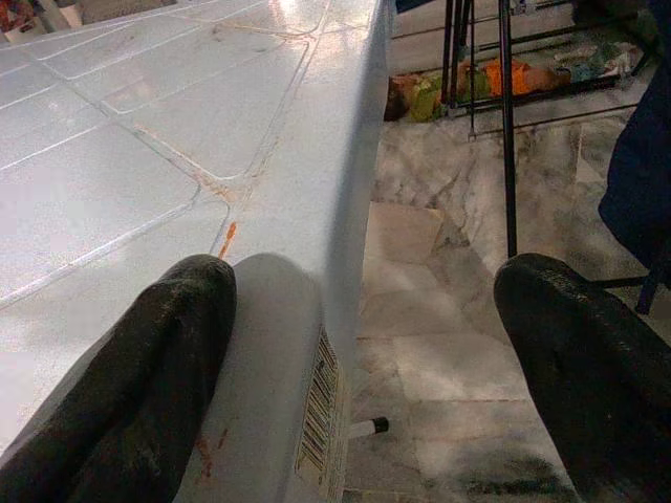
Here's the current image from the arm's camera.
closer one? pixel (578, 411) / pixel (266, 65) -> Pixel (578, 411).
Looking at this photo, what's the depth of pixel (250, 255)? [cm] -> Approximately 12.2 centimetres.
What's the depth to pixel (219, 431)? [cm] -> Approximately 7.9 centimetres.
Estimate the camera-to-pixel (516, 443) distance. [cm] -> Approximately 70.6 centimetres.
